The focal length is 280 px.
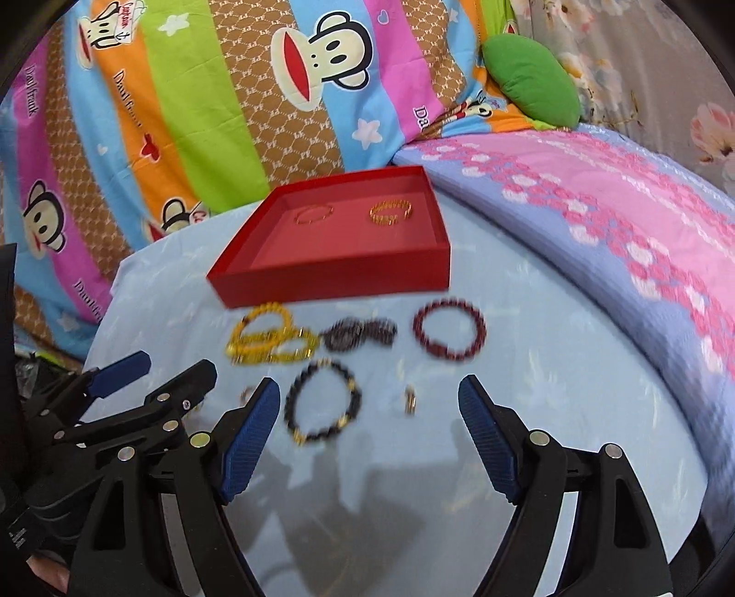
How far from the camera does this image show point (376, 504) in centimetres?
14.0

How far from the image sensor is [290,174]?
1.486 feet

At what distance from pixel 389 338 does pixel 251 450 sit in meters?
0.155

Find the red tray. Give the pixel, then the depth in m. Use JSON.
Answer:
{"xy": [336, 276], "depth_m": 0.248}

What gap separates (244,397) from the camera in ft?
0.686

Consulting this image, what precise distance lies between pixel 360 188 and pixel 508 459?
1.395ft

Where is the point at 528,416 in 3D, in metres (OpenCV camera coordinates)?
(0.106, 0.072, 0.159)

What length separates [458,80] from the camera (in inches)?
18.57

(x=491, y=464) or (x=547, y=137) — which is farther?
(x=547, y=137)

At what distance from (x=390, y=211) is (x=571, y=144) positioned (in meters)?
0.514

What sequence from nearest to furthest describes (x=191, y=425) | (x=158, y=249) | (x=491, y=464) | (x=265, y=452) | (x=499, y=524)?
(x=491, y=464) < (x=499, y=524) < (x=265, y=452) < (x=191, y=425) < (x=158, y=249)

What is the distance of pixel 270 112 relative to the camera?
1.253 ft

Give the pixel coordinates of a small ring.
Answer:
(410,400)

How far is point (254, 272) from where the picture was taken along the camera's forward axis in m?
0.249

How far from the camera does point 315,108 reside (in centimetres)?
40.1

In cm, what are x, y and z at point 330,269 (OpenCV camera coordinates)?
(-3.3, -3.4, 24.3)

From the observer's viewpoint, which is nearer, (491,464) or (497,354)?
(491,464)

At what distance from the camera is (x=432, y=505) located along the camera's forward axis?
0.134m

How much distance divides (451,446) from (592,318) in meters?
0.173

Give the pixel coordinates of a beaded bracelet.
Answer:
(322, 400)

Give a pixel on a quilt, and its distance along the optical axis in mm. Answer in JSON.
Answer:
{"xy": [207, 115], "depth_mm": 356}
